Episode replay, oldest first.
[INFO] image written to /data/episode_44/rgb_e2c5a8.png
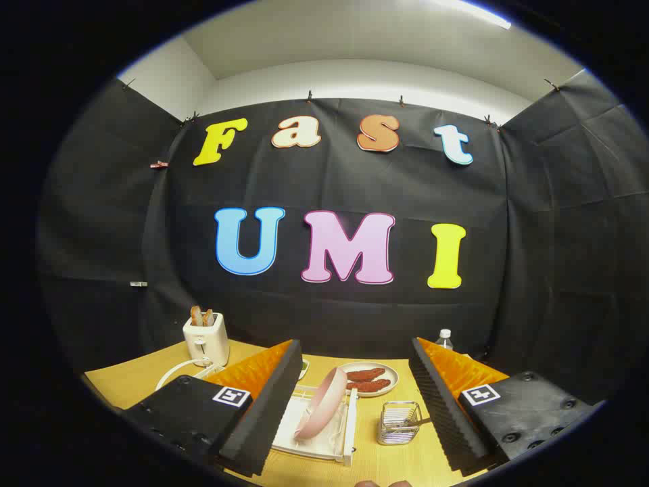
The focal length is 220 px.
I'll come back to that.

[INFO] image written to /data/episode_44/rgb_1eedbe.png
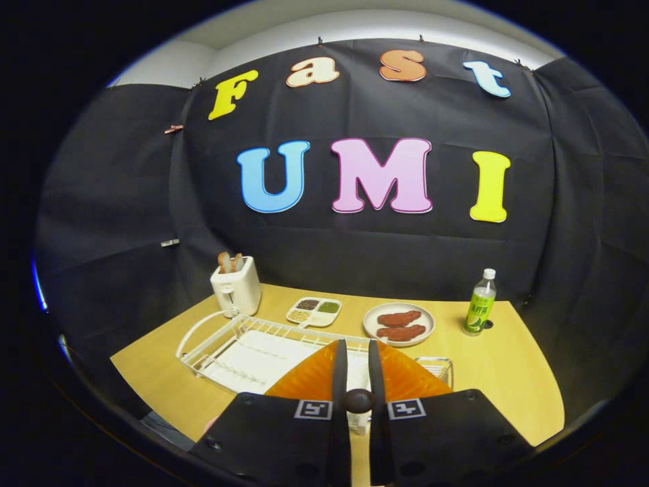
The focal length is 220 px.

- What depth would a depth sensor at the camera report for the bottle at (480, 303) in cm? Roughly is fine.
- Roughly 42 centimetres.
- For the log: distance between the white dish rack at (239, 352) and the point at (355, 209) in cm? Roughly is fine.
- roughly 62 centimetres
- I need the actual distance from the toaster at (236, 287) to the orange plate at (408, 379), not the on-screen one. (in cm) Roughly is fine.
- Around 61 centimetres, point to point.
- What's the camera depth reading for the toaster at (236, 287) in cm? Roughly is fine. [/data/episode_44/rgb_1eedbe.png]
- Depth: 61 centimetres.
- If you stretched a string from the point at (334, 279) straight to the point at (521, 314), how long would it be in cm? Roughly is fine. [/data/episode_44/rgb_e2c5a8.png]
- roughly 85 centimetres
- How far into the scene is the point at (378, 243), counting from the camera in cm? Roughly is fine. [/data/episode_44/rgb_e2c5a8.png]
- About 82 centimetres from the camera.
